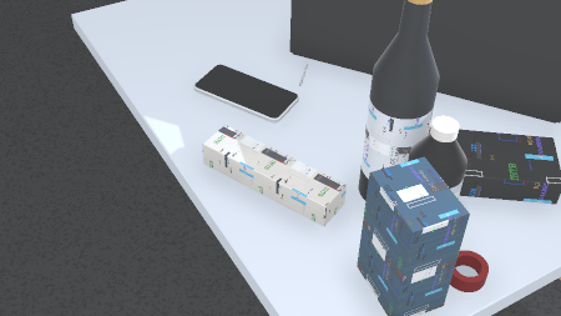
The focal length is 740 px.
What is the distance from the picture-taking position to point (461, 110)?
1090mm

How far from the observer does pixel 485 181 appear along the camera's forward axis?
937 mm

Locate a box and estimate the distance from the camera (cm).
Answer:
[410, 239], 71.3 cm

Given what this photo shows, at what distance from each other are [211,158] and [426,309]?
1.126 ft

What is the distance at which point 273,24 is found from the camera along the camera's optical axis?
124.5 centimetres

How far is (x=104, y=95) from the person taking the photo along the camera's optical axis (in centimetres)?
248.1

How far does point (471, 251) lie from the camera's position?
0.866 metres

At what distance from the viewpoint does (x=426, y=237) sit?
0.722 meters

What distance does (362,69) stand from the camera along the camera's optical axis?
1.149m

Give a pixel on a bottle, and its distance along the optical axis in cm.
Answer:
(402, 86), 81.1 cm

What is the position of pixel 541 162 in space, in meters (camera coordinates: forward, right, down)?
(0.954, 0.342, 0.006)

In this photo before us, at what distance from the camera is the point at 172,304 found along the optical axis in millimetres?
1877

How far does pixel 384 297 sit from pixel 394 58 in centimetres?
26.4

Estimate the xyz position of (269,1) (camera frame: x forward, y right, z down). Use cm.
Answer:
(129.5, -1.7, -26.8)
